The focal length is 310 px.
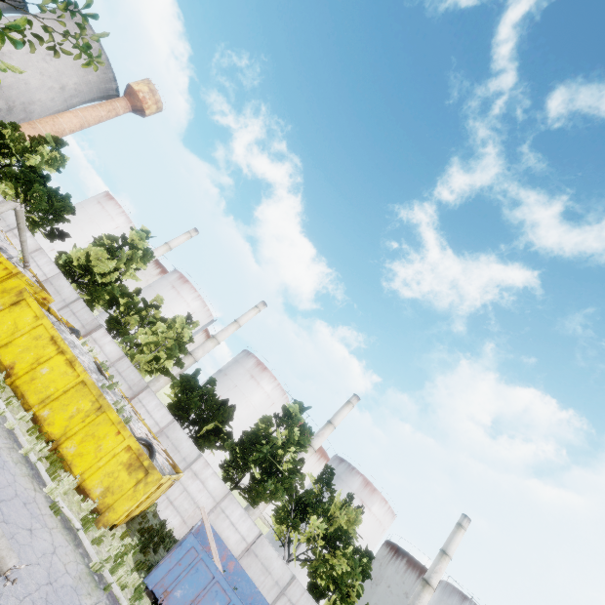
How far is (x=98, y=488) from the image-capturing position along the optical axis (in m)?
12.4

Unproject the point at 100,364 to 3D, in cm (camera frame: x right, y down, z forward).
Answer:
(-1101, 340, 1701)

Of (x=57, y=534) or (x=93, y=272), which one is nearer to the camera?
(x=57, y=534)

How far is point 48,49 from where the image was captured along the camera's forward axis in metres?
3.40

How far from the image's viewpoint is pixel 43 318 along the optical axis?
15.0 metres

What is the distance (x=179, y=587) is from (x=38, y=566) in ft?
18.5

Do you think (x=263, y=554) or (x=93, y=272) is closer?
(x=263, y=554)

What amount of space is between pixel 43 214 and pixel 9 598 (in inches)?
1355

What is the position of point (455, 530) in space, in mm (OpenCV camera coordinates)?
(23678, 35515, 48300)

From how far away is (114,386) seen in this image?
16.8 m

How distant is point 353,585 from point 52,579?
78.6 ft

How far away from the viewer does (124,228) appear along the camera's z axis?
64.2 metres

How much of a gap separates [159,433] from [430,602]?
184 feet

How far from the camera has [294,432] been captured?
24161 millimetres

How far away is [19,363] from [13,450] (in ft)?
16.0

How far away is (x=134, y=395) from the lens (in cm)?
2080

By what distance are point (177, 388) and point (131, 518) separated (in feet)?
40.6

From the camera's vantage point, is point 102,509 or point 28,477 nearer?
point 28,477

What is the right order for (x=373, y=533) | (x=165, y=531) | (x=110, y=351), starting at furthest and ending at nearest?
1. (x=373, y=533)
2. (x=110, y=351)
3. (x=165, y=531)

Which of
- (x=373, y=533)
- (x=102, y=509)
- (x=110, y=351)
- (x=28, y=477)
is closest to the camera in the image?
(x=28, y=477)

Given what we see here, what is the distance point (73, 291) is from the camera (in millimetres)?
23217

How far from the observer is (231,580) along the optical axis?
1526 cm

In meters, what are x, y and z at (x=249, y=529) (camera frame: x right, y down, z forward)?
(-3.20, 13.53, 18.50)
